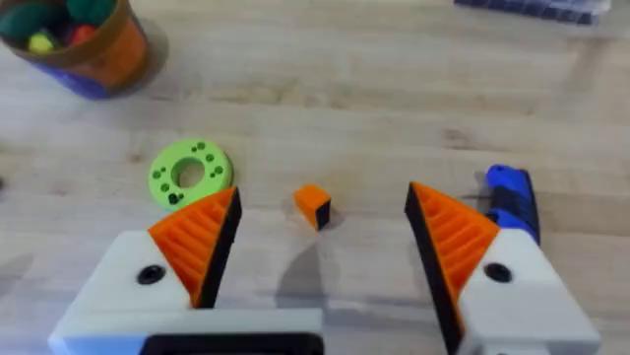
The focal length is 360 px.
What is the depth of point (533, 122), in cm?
43.7
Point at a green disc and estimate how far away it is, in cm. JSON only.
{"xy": [189, 152], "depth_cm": 40.8}
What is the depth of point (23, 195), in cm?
41.3
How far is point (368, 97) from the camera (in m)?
0.454
